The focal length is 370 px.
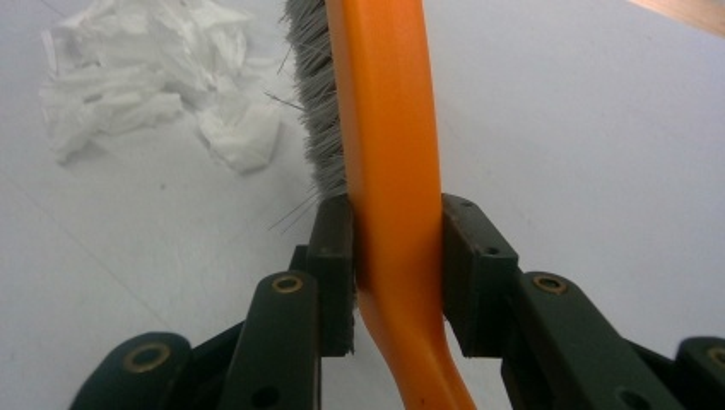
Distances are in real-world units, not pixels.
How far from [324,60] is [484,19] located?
20.7 centimetres

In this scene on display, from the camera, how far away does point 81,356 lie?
150 millimetres

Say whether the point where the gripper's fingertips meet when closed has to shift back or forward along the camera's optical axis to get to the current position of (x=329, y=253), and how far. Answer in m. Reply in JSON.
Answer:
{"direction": "back", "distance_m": 0.038}

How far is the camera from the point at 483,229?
83mm

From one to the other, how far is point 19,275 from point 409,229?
18.0 cm

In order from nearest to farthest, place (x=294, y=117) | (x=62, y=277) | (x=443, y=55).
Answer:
1. (x=62, y=277)
2. (x=294, y=117)
3. (x=443, y=55)

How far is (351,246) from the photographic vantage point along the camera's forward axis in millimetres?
79

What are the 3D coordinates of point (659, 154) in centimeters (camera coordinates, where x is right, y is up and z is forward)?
(18.2, 3.0, 22.5)

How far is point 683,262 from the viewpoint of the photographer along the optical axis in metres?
0.191

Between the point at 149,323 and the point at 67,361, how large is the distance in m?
0.032

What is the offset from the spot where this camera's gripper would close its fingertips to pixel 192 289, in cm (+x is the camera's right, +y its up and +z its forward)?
(-8.5, -3.2, 5.4)

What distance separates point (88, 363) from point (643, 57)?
0.380m

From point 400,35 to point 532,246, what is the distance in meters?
0.144

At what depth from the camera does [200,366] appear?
64 mm

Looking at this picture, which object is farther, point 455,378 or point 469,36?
point 469,36

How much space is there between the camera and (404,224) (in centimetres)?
8.9

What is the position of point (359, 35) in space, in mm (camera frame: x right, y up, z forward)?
(0, 38, 83)

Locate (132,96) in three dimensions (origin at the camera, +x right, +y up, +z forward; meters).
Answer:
(-0.133, 0.063, 0.215)

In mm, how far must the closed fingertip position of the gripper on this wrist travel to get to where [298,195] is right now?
91

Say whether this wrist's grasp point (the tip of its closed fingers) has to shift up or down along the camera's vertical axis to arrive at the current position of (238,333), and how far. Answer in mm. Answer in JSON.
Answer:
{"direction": "down", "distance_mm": 18}

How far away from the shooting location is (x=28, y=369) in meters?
0.147

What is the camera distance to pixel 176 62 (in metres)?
0.226

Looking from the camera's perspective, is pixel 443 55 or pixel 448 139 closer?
pixel 448 139

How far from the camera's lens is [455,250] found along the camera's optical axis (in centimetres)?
8.3

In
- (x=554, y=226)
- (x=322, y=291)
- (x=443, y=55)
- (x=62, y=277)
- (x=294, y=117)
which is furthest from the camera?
(x=443, y=55)

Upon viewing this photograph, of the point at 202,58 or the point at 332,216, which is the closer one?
the point at 332,216

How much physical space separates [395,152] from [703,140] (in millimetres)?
256
